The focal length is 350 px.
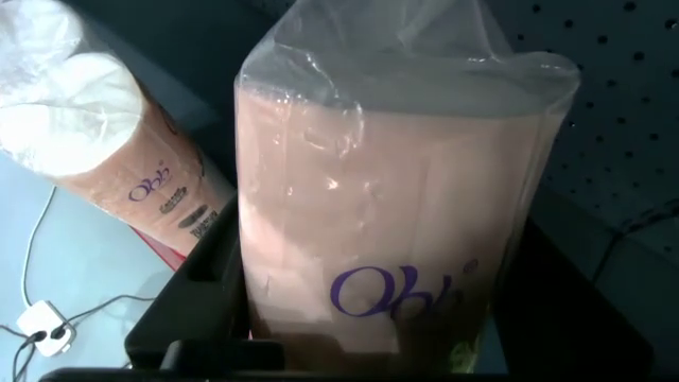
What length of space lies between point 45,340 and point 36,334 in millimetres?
36

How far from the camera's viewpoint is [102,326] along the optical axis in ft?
3.742

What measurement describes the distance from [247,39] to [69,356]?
122.6 centimetres

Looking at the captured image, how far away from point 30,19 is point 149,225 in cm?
14.1

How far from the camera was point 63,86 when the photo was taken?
0.183m

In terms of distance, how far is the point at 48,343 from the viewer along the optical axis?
1.145 m

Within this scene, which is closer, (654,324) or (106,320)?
(654,324)

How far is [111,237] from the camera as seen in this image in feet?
4.078

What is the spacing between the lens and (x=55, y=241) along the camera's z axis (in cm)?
127.5

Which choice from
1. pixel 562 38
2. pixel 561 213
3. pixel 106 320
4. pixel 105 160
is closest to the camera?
pixel 105 160

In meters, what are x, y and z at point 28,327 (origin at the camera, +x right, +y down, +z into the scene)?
(-1.025, 0.450, 1.172)

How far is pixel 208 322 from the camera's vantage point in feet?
0.231

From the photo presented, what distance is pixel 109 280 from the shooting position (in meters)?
1.189

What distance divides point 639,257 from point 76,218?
1572 millimetres

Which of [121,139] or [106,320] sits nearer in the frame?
[121,139]

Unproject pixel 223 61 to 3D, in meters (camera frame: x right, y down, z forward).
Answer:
(-0.147, -0.171, 0.454)

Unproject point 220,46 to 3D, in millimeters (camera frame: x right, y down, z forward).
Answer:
(-155, -195, 466)

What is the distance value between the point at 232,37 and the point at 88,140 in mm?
353

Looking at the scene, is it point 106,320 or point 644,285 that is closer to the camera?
point 644,285

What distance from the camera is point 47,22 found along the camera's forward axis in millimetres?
212

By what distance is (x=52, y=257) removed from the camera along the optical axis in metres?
1.255

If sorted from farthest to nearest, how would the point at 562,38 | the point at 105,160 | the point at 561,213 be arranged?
1. the point at 561,213
2. the point at 562,38
3. the point at 105,160
